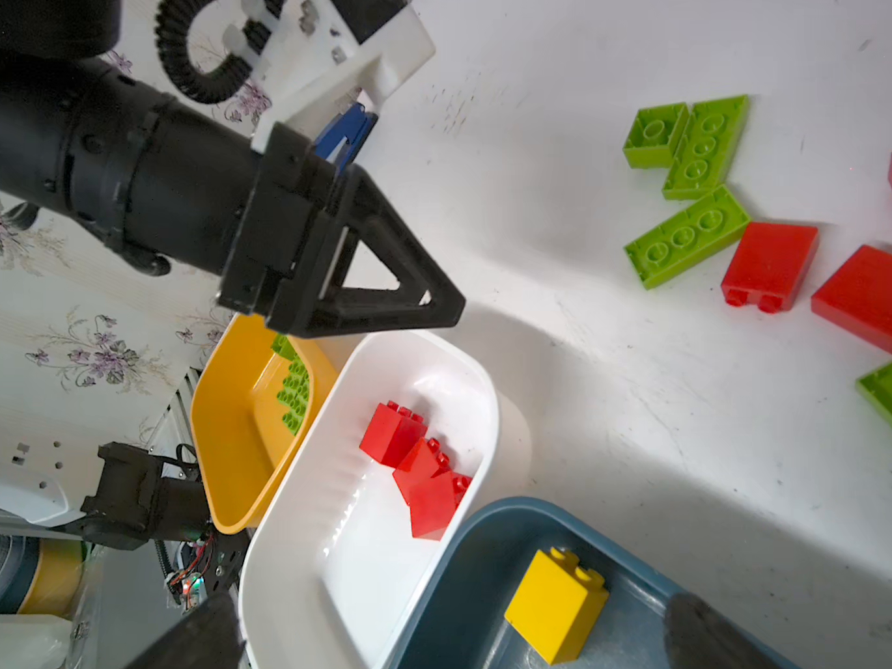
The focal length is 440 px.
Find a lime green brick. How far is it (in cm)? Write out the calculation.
Pixel: (715, 122)
Edges: (688, 199), (723, 99)
Size in the image = √((723 - 688)² + (199 - 99)²) = 106 px
Real size ≈ 7.2 cm
Distance from the camera = focal length × real size / size in the image = 440 × 7.2 / 106 = 29.9 cm
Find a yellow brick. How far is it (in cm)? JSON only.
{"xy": [558, 600], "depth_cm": 21.9}
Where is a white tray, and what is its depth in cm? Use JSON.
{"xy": [337, 567], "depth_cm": 37.3}
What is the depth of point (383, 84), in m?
0.206
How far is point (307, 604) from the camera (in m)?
0.364
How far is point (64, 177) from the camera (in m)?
0.162
